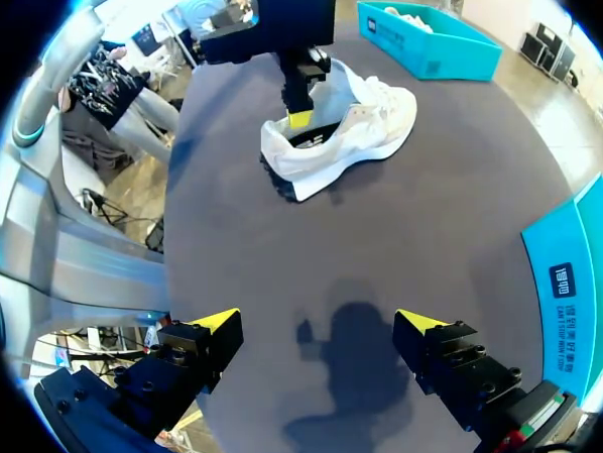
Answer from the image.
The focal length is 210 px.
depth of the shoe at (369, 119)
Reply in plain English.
The depth is 24.7 centimeters.
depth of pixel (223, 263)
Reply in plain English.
The depth is 32.2 centimeters.
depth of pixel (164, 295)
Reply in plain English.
The depth is 63.7 centimeters.
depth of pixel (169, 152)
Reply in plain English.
The depth is 145.8 centimeters.
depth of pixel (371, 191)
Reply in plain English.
The depth is 30.4 centimeters.
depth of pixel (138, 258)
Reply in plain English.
The depth is 54.2 centimeters.
